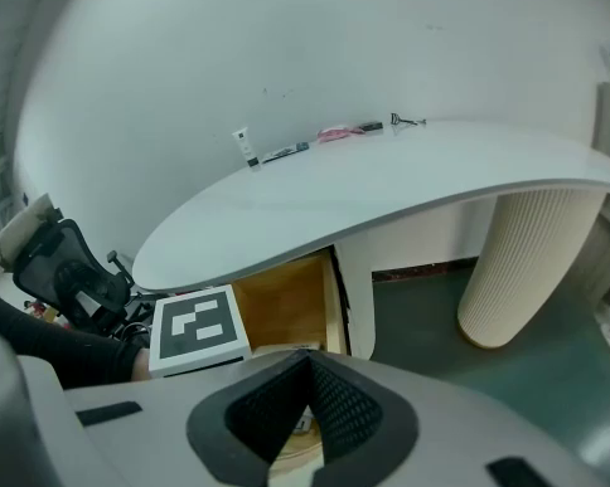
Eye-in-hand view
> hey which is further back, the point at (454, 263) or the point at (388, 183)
The point at (454, 263).
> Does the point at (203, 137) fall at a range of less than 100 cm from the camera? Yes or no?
Yes.
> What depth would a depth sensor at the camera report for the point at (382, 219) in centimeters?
15.2 cm.
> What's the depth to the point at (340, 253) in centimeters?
30.1 cm.
